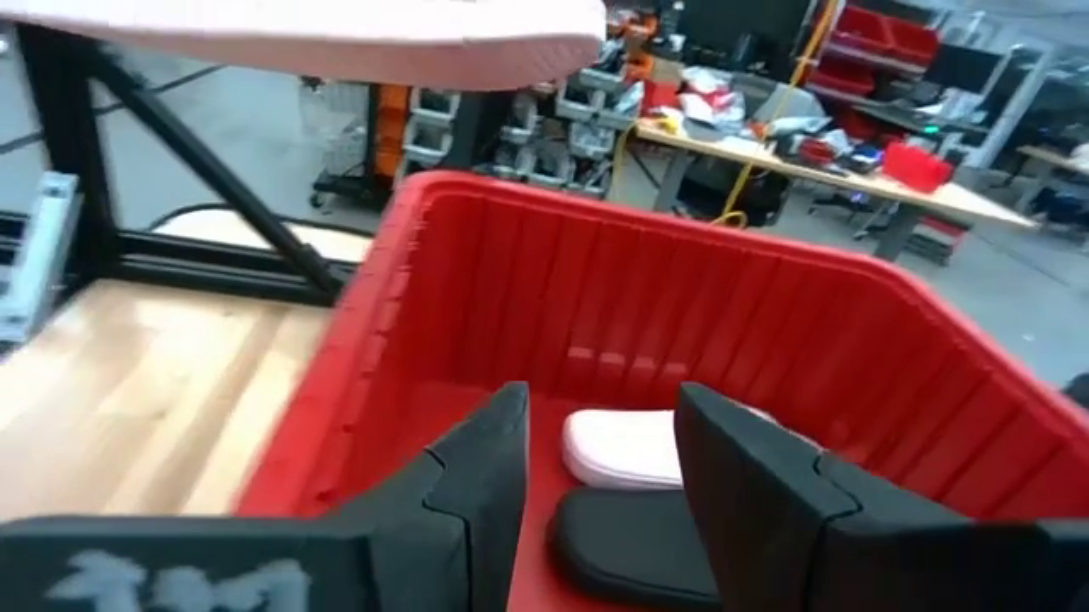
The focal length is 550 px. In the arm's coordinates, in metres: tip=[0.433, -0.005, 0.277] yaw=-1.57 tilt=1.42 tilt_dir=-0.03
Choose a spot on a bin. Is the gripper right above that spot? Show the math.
Bin: pixel (599, 300)
Going straight down, the gripper lands: below the picture
Error right in the picture ~ 0.062 m
Error up in the picture ~ 0.324 m
Picture right, in the arm's axes = (cos(yaw), sin(yaw)) = (cos(-1.57), sin(-1.57)) = (0.001, -1.000)
Picture up, in the arm's axes = (-sin(yaw), cos(yaw)) = (1.000, 0.001)
Move = error right * picture right + error up * picture up = 0.062 * (0.001, -1.000) + 0.324 * (1.000, 0.001) = (0.324, -0.062) m
Target = tip + move = (0.433, -0.005) + (0.324, -0.062) = (0.757, -0.067) m
Distance to move = sqrt(0.324**2 + (-0.062)**2) = 0.330 m
Lined up (within 0.02 m)? 0.330 >= 0.02, so no
